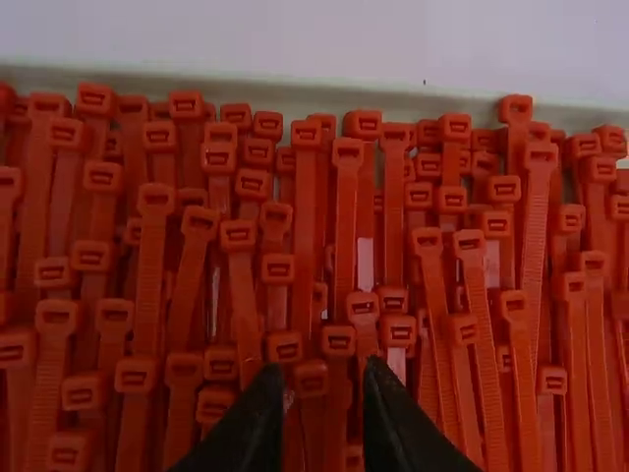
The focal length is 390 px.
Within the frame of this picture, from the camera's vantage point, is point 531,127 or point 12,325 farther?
point 531,127

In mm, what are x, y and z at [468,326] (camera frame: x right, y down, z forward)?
(40, 24, 106)

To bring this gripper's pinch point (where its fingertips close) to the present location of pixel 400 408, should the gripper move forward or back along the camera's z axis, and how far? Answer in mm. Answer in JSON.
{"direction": "back", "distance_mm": 17}

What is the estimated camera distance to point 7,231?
0.10 meters

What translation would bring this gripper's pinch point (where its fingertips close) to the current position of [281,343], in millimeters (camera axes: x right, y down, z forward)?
(-11, -7, 6)

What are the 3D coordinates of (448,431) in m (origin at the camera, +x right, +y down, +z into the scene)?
(0.020, 0.031, 0.061)

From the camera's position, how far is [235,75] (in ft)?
0.38

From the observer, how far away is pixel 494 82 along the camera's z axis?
141 millimetres

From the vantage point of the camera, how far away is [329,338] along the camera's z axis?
104 millimetres

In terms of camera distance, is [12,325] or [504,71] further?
[504,71]

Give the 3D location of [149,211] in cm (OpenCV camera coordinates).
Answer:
(-4.6, -0.7, 10.1)

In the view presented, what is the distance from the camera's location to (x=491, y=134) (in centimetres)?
12.8

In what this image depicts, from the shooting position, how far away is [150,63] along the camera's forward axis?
4.38 inches

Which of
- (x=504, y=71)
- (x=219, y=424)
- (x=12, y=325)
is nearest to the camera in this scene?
(x=219, y=424)

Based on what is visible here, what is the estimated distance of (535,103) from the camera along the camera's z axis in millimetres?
129

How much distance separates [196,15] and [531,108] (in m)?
0.11

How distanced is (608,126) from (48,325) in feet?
0.59

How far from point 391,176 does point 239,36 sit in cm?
7.0

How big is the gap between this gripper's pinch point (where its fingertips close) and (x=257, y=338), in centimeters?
2.1

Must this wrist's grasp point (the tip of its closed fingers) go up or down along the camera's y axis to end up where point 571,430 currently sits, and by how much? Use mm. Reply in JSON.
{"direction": "down", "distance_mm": 23}

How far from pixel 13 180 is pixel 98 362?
0.05 meters

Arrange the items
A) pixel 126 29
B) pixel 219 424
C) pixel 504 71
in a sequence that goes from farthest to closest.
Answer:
pixel 504 71, pixel 126 29, pixel 219 424

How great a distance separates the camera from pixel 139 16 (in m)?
0.12

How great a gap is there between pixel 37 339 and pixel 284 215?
0.07 m

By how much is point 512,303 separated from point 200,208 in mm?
93

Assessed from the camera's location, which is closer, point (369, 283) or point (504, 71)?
point (369, 283)

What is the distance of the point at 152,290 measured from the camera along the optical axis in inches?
3.94
